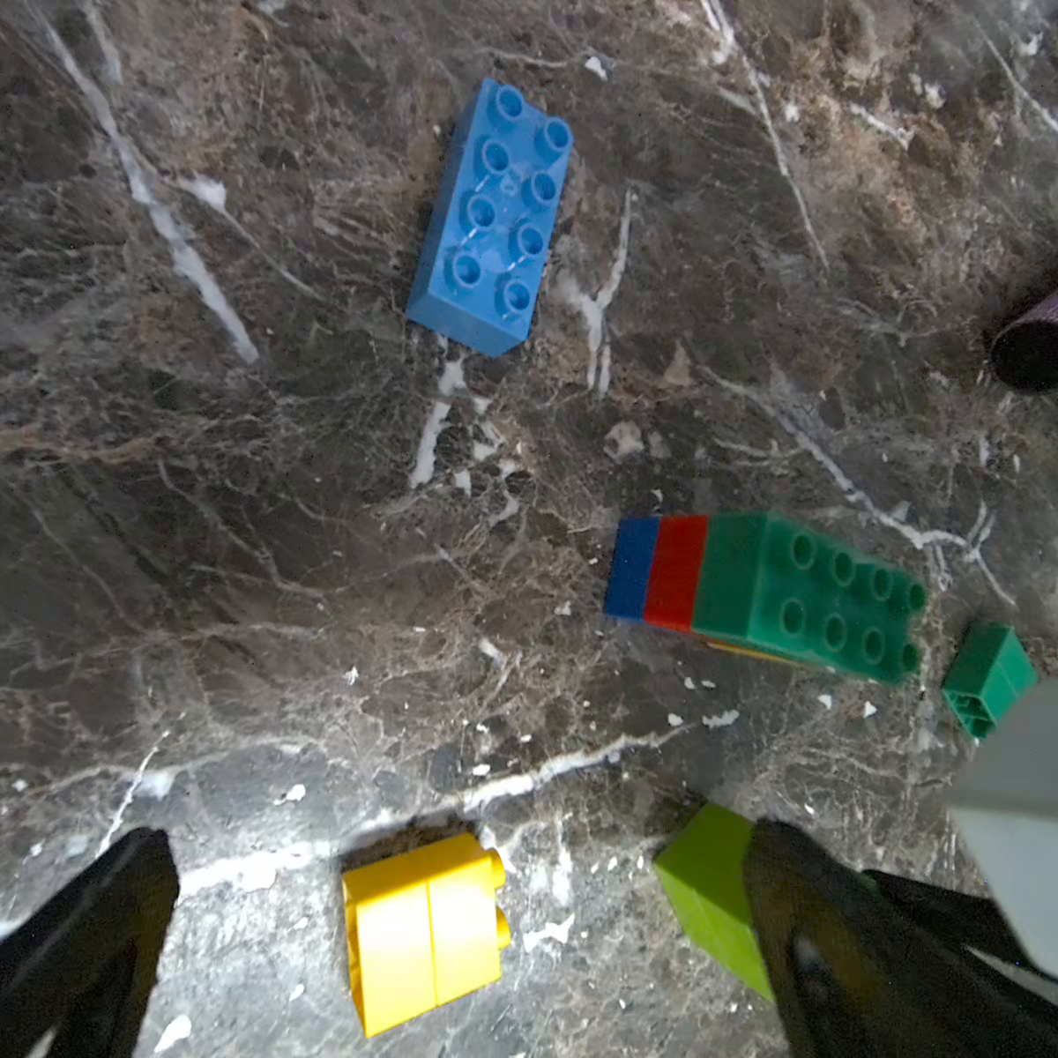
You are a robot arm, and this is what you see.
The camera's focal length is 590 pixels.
The yellow plastic brick width?
1) 2.7 centimetres
2) 4.0 centimetres
3) 5.9 centimetres

2)

